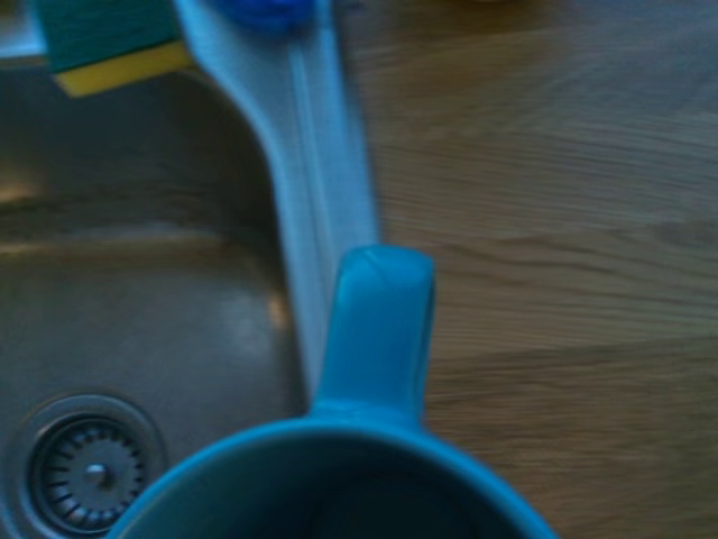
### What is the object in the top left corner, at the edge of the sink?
a sponge

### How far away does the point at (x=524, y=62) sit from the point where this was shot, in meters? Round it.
roughly 0.33 m

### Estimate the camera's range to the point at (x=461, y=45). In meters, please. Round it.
roughly 0.33 m

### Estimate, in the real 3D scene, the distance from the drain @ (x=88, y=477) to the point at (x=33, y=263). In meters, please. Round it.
roughly 0.10 m

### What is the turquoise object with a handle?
It is a mug.

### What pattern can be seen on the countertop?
wood grain

